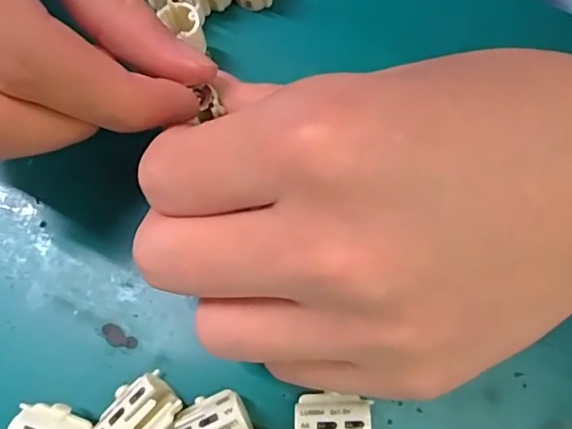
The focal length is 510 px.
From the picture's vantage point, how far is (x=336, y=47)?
193 mm

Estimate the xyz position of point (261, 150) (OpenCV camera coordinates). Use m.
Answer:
(-0.005, -0.013, 0.104)

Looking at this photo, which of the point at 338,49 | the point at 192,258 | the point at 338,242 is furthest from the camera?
the point at 338,49

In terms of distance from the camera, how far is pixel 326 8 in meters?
0.20

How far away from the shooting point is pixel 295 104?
3.99 inches

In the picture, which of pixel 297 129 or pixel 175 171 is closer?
pixel 297 129

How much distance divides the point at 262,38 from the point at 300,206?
121 millimetres

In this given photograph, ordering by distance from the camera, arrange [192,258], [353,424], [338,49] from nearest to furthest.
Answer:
[192,258]
[353,424]
[338,49]

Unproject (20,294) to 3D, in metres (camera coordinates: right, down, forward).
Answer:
(-0.085, 0.026, 0.170)

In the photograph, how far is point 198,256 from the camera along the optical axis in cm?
11.7

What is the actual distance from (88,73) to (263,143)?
2.01 inches

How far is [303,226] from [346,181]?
0.040 ft

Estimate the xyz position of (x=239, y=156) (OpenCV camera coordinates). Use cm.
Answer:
(-1.0, -1.2, 10.8)

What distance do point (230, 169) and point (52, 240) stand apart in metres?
0.09

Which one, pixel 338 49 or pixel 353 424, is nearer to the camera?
pixel 353 424

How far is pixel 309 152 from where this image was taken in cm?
9.7

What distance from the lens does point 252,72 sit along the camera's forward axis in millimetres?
197

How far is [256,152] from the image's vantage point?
104 millimetres

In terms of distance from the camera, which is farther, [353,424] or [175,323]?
[175,323]

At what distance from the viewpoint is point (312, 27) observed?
20.0cm

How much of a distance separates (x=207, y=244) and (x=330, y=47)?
0.11 metres

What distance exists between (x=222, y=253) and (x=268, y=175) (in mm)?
22

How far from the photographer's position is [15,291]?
0.17m
